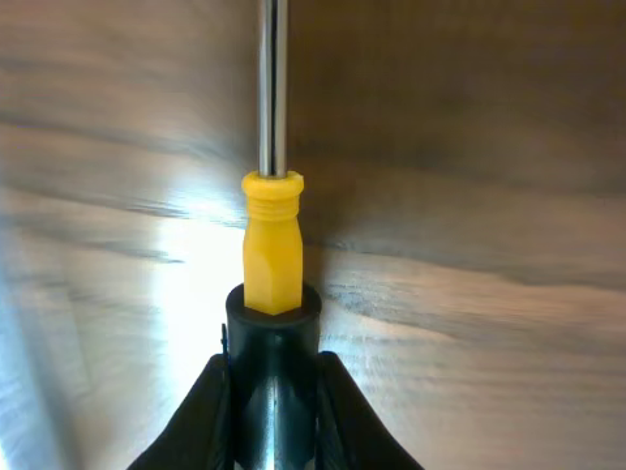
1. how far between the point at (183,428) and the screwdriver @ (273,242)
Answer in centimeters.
~3 cm
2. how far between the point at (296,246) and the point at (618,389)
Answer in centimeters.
~12 cm
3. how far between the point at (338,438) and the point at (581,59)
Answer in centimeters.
~10 cm
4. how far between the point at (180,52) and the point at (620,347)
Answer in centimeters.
~14 cm
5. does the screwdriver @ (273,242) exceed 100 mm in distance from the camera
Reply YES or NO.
NO
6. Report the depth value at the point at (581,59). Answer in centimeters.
~10 cm
